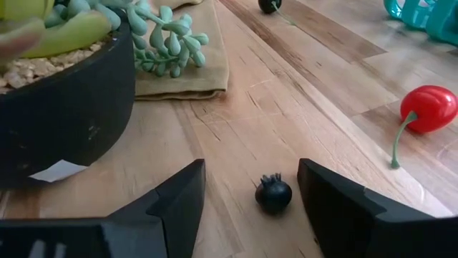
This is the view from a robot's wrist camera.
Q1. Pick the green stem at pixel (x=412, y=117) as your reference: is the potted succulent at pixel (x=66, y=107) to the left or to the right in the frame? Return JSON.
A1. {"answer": "left"}

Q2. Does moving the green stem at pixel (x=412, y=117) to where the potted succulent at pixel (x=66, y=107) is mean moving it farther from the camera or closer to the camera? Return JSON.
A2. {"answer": "closer"}

